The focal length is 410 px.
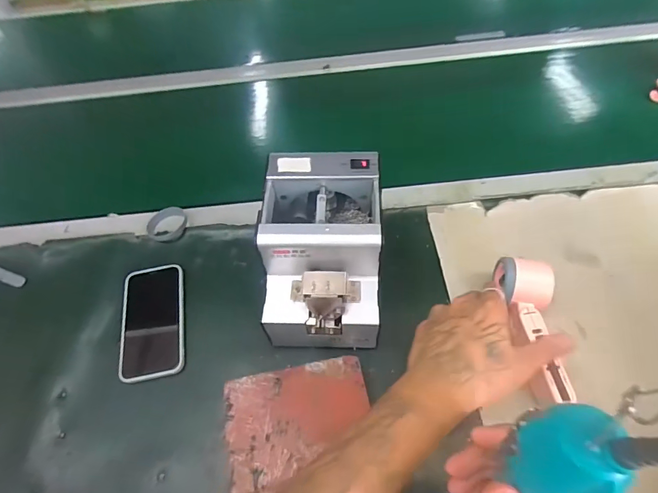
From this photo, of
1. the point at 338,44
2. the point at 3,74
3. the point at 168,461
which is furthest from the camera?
the point at 338,44

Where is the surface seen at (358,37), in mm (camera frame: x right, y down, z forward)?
(114, -816, 1590)

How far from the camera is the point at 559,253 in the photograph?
531mm

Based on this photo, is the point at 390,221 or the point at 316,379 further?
the point at 390,221

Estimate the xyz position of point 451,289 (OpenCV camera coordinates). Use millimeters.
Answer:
(154, 53, 514)

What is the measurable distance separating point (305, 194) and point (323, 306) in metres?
0.14

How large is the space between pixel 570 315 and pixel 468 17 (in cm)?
131.1

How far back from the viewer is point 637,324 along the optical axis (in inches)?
18.03

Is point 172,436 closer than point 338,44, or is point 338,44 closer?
point 172,436

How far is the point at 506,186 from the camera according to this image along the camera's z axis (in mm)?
597

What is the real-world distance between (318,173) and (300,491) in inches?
11.70

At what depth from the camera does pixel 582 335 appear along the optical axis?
1.541ft

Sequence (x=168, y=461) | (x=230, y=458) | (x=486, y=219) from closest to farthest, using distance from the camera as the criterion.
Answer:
(x=230, y=458), (x=168, y=461), (x=486, y=219)

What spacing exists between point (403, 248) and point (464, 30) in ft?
4.14

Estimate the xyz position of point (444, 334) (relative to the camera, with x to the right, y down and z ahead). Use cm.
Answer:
(10.2, 7.8, 36.2)

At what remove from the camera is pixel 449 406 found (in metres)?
0.32

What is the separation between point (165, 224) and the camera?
573 mm

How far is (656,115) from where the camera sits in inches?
29.08

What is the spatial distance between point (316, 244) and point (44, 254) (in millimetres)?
405

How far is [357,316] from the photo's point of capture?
1.391ft

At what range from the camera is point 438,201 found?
592mm

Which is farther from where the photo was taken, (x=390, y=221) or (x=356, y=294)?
(x=390, y=221)

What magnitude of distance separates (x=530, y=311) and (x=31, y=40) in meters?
1.31
